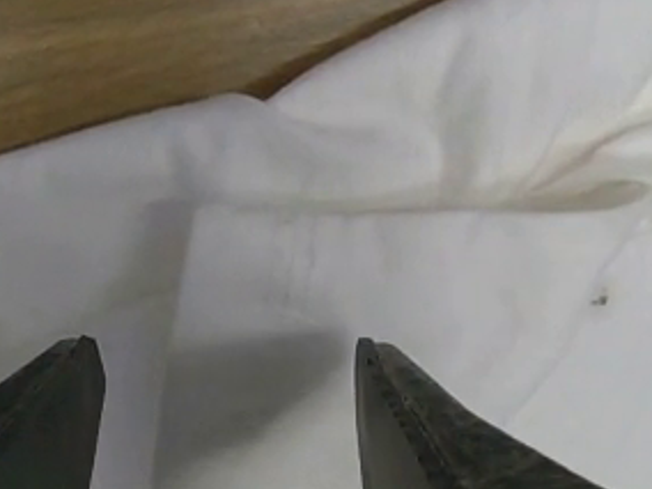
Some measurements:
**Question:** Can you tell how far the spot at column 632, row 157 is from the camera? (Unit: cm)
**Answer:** 19.2

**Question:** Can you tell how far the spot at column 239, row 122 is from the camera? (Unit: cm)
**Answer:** 15.9

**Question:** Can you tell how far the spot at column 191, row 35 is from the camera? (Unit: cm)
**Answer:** 16.5

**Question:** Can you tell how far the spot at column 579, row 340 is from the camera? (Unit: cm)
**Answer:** 20.4

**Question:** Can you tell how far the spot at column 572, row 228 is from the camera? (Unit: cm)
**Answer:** 17.4

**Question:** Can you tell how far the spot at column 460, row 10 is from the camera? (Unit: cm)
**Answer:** 17.1

